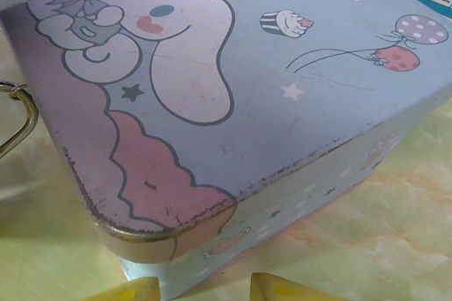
Prompt: To set a sponge in the opposite half of the image from the shackle seen at x=1, y=118, should the robot put it in the left or right half?
Response: right

Prompt: Tapping the shackle seen at x=1, y=118 on its left edge sends it which way, away from the centre or toward the centre of the image?
Response: toward the centre

